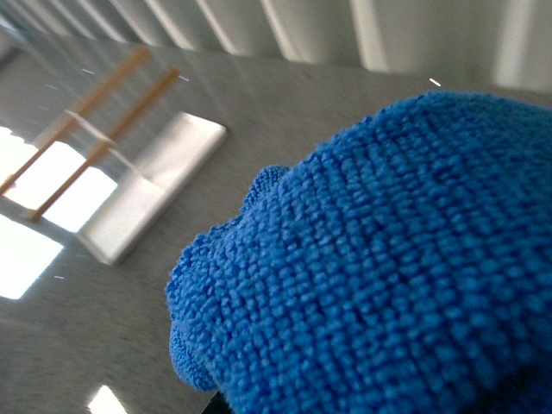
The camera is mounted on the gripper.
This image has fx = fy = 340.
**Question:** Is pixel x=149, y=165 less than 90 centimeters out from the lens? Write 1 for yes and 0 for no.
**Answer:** 1

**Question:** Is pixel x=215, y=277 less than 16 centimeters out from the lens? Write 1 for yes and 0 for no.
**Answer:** 1

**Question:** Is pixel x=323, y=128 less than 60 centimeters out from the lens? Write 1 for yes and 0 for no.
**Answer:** 1

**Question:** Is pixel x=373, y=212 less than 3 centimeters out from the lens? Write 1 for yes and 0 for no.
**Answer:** 0

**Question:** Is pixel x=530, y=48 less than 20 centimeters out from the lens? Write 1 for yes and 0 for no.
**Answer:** 0

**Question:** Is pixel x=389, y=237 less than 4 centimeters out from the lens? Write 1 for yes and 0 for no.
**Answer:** 0

